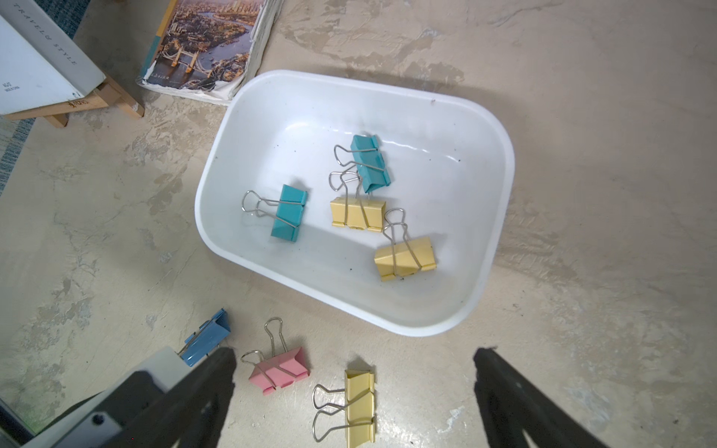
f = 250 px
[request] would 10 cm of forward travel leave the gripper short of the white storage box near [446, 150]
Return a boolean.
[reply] true
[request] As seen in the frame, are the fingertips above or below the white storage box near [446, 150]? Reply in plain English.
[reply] The fingertips appear below the white storage box near [446, 150] in the frame.
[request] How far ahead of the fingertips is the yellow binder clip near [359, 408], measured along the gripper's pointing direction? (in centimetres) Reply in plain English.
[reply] To be level with the yellow binder clip near [359, 408], the gripper must still advance 6.5 cm.
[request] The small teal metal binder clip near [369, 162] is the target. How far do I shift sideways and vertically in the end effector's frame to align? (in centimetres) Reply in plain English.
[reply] The sideways and vertical offset from the gripper's axis to the small teal metal binder clip near [369, 162] is 1.3 cm to the right and 2.5 cm up.
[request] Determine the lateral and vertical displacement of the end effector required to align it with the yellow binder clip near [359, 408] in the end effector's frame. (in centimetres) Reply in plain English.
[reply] To center the yellow binder clip near [359, 408] on the tool axis, the gripper moves 0.3 cm to the right and 14.4 cm down.
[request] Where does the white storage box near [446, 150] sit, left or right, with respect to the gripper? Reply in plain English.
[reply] Relative to the gripper, the white storage box near [446, 150] is on the right.
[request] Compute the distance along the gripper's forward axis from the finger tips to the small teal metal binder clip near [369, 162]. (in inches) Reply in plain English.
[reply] In the pointing direction, the distance still to close between the jaws and the small teal metal binder clip near [369, 162] is 7.4 in.
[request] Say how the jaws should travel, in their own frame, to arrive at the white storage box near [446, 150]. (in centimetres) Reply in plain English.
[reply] The fingertips will meet the white storage box near [446, 150] after a gripper-frame move of 8.6 cm to the right, 3.7 cm up and 18.3 cm forward.
